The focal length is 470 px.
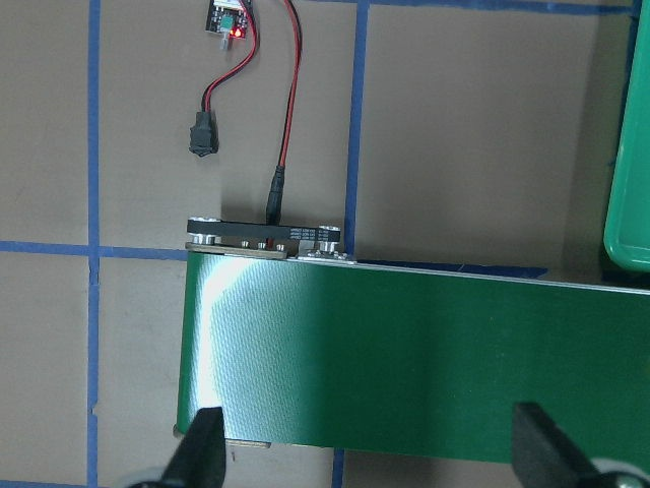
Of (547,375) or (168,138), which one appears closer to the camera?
(547,375)

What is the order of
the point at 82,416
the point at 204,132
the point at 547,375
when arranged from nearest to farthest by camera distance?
the point at 547,375
the point at 204,132
the point at 82,416

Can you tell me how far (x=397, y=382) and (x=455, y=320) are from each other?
0.07 meters

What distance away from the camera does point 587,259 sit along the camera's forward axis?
1.433 ft

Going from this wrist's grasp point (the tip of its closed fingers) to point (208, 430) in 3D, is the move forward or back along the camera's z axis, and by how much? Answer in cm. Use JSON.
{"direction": "back", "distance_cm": 3.1}

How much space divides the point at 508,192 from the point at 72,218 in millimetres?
403

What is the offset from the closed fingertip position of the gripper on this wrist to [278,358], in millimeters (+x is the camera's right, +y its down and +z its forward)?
(-51, 31, 211)

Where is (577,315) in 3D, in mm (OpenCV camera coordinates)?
(194, 54, 366)

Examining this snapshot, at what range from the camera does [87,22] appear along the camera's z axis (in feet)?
1.38

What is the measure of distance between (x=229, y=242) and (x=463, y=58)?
264 millimetres

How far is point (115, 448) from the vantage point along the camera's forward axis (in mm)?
457

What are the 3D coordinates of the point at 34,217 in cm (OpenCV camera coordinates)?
(-27.3, -2.7, 43.8)

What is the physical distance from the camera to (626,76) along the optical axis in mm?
422

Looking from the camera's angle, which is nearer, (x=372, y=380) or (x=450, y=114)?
(x=372, y=380)

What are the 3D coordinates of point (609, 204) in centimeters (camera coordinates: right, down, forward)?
(24.7, -3.6, 41.1)

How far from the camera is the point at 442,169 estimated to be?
0.43 metres

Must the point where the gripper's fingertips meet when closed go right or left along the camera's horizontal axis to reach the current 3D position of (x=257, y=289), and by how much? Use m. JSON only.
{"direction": "left", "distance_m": 0.067}

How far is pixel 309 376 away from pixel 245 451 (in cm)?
14.3

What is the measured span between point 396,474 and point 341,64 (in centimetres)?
38.8

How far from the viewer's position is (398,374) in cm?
37.1

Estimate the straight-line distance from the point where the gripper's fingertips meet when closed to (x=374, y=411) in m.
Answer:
0.23

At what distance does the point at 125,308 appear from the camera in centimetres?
44.5

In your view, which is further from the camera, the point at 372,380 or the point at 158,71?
the point at 158,71

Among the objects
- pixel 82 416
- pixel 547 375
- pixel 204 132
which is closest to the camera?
pixel 547 375

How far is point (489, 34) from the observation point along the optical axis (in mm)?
419

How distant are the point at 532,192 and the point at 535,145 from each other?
0.139 ft

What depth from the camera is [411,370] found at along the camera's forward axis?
0.37m
